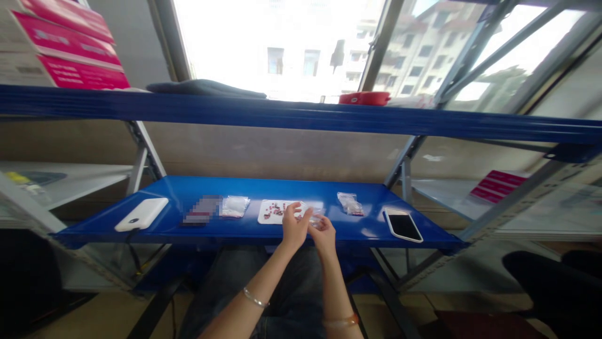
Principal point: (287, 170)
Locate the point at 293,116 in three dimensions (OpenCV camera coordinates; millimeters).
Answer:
(9, -108, 226)

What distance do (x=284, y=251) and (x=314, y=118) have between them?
33.9 centimetres

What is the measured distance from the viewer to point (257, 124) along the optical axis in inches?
9.20

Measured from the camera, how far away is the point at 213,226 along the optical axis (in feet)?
1.50

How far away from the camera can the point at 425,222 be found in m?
0.55

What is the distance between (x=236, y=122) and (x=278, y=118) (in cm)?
6.7

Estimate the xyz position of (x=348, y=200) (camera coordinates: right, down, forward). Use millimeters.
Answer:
(228, 148, 560)

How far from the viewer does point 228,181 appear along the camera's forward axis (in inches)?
32.73

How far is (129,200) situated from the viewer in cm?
60.6

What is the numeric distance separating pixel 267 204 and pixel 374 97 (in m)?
0.49

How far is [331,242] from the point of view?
0.34 meters

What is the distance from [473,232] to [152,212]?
941mm

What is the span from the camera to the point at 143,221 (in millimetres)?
411

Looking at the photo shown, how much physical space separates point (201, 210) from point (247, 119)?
447mm

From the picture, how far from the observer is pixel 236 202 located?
0.54m

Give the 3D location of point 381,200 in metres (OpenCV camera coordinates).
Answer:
(0.510, 0.219, 0.814)

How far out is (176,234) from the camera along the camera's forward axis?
1.464 feet
